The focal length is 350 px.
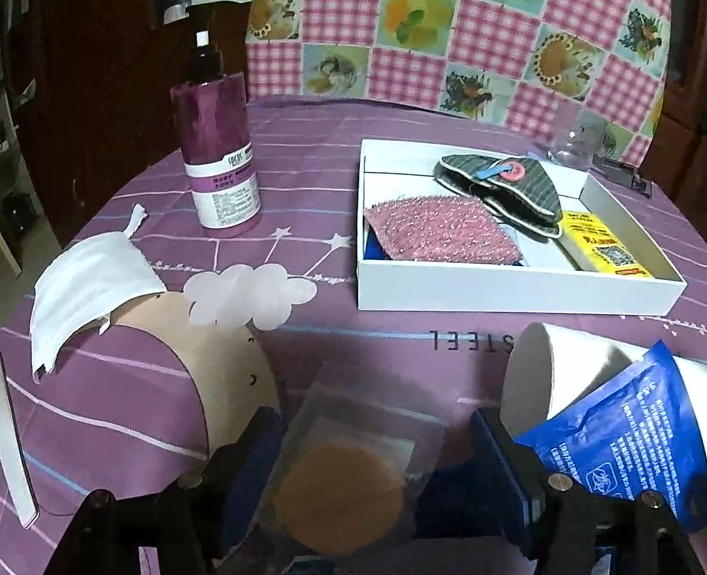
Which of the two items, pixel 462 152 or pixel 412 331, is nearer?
pixel 412 331

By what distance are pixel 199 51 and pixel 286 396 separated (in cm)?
23.7

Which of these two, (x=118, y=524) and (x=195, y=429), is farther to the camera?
(x=195, y=429)

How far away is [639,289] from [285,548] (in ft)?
0.903

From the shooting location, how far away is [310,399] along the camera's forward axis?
16.9 centimetres

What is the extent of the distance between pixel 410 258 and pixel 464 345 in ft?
0.206

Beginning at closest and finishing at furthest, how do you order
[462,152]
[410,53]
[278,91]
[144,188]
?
1. [462,152]
2. [144,188]
3. [410,53]
4. [278,91]

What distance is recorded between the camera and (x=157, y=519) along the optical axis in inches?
2.30

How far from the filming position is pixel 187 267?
24.6cm

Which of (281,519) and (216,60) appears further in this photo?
(216,60)

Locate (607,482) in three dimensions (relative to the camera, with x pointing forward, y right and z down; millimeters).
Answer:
(82, 90, 67)

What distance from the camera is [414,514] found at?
4.85 inches

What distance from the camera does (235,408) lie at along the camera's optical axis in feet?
0.537

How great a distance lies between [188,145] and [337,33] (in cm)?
42.2

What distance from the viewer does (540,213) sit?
249mm

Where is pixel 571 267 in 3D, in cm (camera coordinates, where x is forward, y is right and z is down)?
(24.7, 18.1, -2.1)

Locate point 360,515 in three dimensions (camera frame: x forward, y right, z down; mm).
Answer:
(124, 2, 97)

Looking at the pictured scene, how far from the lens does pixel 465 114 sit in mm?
539

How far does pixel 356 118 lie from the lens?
0.511m

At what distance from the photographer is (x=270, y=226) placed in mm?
282

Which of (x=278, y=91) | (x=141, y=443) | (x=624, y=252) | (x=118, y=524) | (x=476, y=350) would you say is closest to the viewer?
(x=118, y=524)

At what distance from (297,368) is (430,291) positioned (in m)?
0.088

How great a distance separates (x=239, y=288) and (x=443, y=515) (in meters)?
0.187
